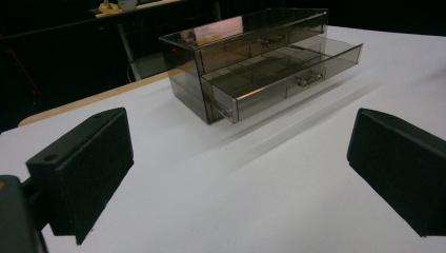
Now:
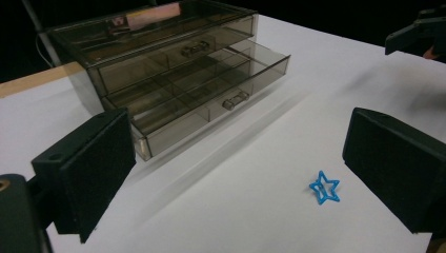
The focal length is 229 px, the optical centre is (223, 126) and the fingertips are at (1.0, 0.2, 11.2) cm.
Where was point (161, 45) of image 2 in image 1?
[246, 36]
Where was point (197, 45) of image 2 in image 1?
[274, 38]
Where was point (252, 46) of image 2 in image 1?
[323, 42]
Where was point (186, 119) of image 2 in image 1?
[267, 90]
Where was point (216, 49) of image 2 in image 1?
[289, 41]
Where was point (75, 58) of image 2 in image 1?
[183, 48]
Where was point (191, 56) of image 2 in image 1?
[270, 46]
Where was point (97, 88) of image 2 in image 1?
[198, 68]
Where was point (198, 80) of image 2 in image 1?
[274, 70]
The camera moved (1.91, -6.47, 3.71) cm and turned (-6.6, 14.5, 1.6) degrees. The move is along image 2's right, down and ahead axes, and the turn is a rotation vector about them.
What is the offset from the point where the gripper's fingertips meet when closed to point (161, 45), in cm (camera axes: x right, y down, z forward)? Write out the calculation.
Match in image 1: (246, 36)
Lens distortion: small
Corrected for the turn = (246, 36) rotated by (6.6, -14.5, -1.6) degrees = (184, 3)
Disparity in y = 3 − 45 = -42 px
Pixels from centre = 3 − 126 = -123 px
Depth = (focal length × move down − pixels from centre × move ahead) / disparity = (229 × (-6.47) − (-123) × 3.71) / (-42) = (-1481.63 − (-456.33)) / (-42) = -1025.3 / (-42) = 24.4 cm
Right of the camera = (x − centre x) × depth / focal length = (161 − 223) × 24.4 / 229 = -6.6 cm
Down from the camera = (y − centre y) × depth / focal length = (45 − 126) × 24.4 / 229 = -8.6 cm
From the fingertips = (right, down, depth) − fingertips = (-6.6, -8.6, 24.4) − (1.0, 0.2, 11.2) = (-7.6, -8.8, 13.2) cm
Between the fingers? no
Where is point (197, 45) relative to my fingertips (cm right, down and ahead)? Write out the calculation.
Match in image 1: (274, 38)
Lens distortion: small
Corrected for the turn = (274, 38) rotated by (6.6, -14.5, -1.6) degrees = (213, 8)
Disparity in y = 8 − 45 = -37 px
Pixels from centre = 8 − 126 = -118 px
Depth = (focal length × move down − pixels from centre × move ahead) / disparity = (229 × (-6.47) − (-118) × 3.71) / (-37) = (-1481.63 − (-437.78)) / (-37) = -1043.85 / (-37) = 28.2 cm
Right of the camera = (x − centre x) × depth / focal length = (197 − 223) × 28.2 / 229 = -3.2 cm
Down from the camera = (y − centre y) × depth / focal length = (45 − 126) × 28.2 / 229 = -10.0 cm
From the fingertips = (right, down, depth) − fingertips = (-3.2, -10.0, 28.2) − (1.0, 0.2, 11.2) = (-4.2, -10.2, 17.0) cm
Between the fingers? no
